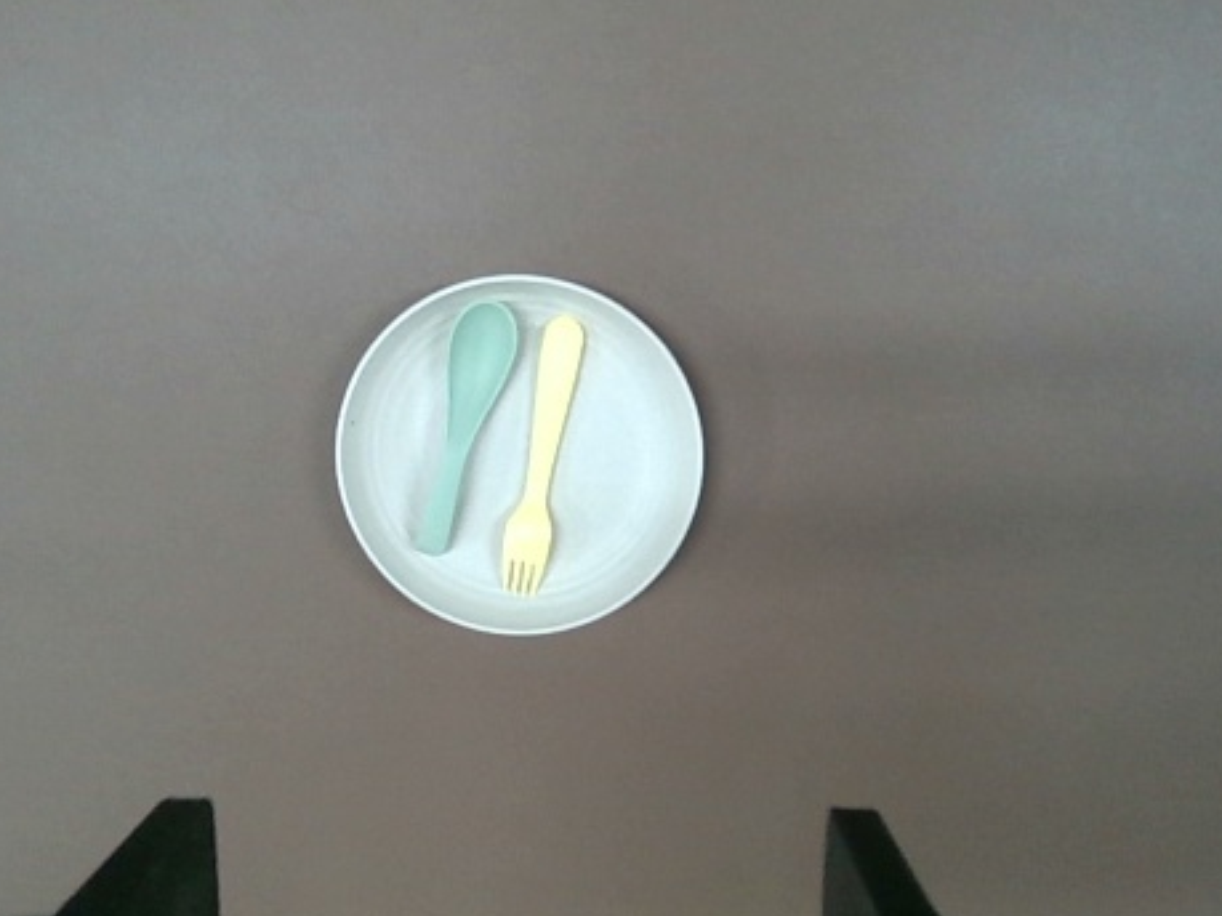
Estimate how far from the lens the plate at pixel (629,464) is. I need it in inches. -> 22.9 in.
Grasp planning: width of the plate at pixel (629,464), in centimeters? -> 20.0 cm.
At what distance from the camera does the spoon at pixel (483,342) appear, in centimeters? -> 55.2 cm.
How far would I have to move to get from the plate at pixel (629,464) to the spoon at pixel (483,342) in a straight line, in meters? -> 0.107 m.
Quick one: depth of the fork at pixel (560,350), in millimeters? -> 560 mm.
